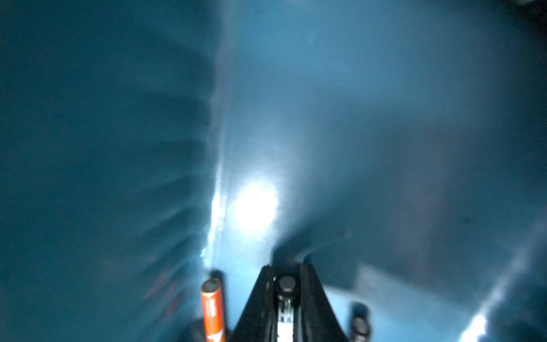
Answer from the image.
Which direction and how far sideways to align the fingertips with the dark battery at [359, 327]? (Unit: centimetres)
Right 3.4 cm
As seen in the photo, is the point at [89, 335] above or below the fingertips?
Below
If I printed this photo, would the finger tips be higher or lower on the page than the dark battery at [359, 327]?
Higher
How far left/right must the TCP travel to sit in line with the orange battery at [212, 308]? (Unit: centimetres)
Left 3.7 cm
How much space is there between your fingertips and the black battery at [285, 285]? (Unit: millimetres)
11 mm
